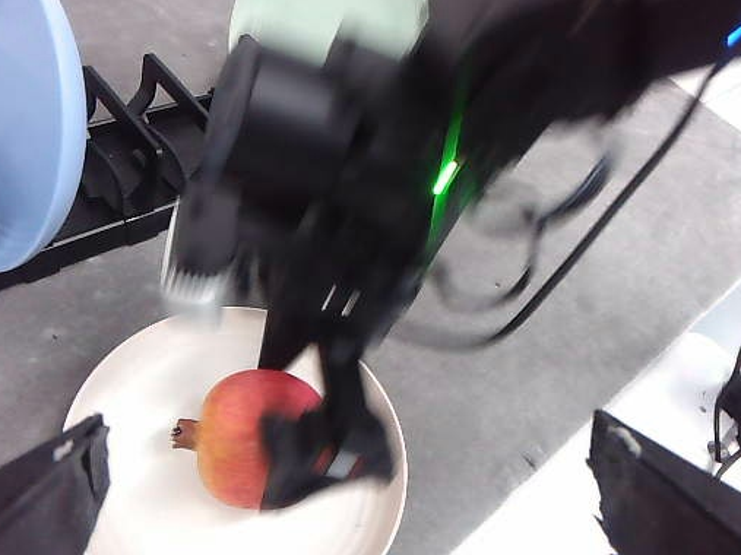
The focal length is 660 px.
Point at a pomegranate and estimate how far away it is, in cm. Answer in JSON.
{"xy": [225, 443], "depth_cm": 35.9}
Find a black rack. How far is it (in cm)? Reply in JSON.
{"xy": [119, 148], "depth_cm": 53.9}
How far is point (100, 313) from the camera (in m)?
0.459
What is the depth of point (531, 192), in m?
0.675
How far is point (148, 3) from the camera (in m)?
0.707
